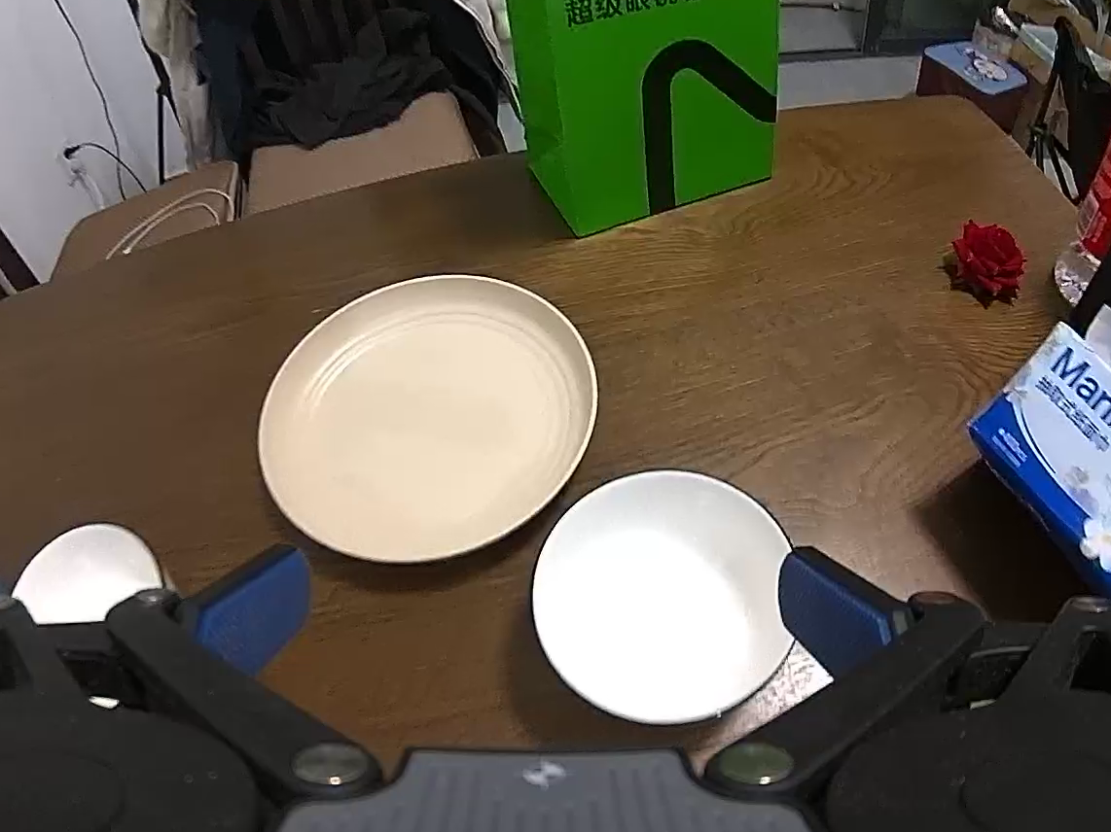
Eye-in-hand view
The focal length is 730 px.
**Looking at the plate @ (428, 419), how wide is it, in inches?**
Around 7.8 in across.

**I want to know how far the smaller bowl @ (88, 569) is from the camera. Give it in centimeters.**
The smaller bowl @ (88, 569) sits about 33.4 cm away.

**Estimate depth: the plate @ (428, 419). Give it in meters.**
The camera is 0.421 m from the plate @ (428, 419).

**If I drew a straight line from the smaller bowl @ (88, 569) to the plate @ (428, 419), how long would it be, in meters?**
I get 0.220 m.

